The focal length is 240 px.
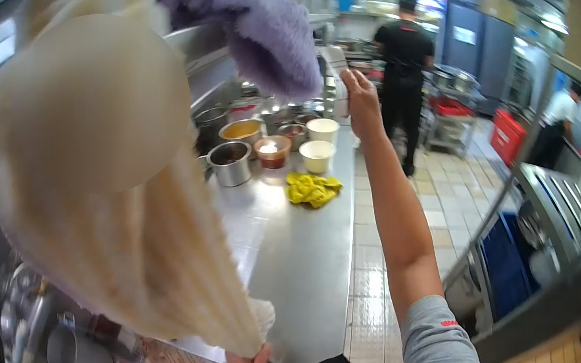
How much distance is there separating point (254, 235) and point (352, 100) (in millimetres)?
561

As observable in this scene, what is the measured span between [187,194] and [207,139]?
156.8 centimetres

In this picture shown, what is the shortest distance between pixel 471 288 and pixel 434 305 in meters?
0.97

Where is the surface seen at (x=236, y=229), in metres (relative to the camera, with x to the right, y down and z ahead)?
(-0.187, 0.161, 0.812)

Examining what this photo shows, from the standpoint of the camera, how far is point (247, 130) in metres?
1.11

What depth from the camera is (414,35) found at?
1406 millimetres

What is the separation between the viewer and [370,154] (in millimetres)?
362

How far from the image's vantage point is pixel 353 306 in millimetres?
1325

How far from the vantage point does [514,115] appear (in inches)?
77.65

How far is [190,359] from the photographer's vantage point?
112.5 cm

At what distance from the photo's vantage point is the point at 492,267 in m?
0.70

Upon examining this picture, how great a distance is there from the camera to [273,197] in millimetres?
908

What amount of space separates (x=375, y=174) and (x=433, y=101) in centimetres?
252.7

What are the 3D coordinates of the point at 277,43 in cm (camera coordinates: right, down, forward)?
(-0.7, -6.3, 9.8)

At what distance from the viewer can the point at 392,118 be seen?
1.91 meters

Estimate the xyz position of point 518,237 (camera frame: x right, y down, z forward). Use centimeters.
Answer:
(88.2, 18.6, 61.2)
